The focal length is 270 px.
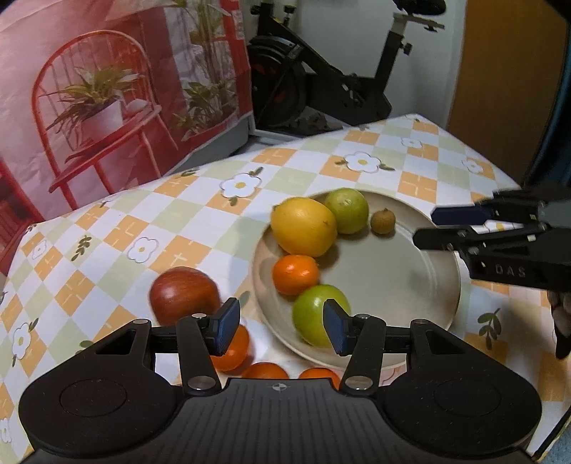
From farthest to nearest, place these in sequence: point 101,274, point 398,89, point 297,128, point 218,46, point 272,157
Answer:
point 297,128 → point 398,89 → point 218,46 → point 272,157 → point 101,274

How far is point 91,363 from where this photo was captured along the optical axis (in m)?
0.06

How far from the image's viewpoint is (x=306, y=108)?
1.30 m

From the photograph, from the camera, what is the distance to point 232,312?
0.12 meters

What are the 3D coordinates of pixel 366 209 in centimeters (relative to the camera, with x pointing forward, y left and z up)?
(26.0, -8.8, 3.2)

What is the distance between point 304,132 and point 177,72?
74.8 centimetres

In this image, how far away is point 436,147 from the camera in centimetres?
39.2

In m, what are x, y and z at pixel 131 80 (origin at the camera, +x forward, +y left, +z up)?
(0.619, 0.460, 0.499)

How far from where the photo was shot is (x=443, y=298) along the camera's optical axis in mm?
206

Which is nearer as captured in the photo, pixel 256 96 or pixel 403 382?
pixel 403 382

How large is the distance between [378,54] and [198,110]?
2.954 feet

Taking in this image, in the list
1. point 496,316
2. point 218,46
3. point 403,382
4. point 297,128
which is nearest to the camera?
point 403,382

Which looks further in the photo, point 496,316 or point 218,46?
point 218,46

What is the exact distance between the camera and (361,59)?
1070mm

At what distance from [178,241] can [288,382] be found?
0.27 m

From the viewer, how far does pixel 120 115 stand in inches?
25.44

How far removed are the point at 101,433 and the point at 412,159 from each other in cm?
44.7

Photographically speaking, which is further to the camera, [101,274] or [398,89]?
[398,89]

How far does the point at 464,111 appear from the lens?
1.877 ft

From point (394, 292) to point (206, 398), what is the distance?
0.709 ft

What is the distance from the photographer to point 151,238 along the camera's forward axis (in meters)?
0.31

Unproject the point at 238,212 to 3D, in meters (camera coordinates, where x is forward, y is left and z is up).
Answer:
(0.326, 0.051, 0.036)

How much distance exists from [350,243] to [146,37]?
86.8cm
